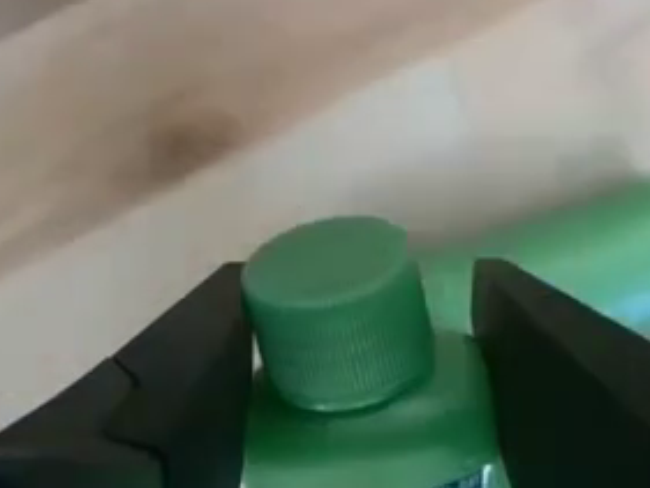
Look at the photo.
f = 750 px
A caption banner slides in from one edge of the photo. From which edge, top or bottom, must it come to cover the green cap at [334, 292] before the green mini bottle at [375, 477]?
Answer:
top
Scanning the photo from top to bottom, which of the green cap at [334, 292] or the green mini bottle at [375, 477] would you reach first?
Answer:
the green cap
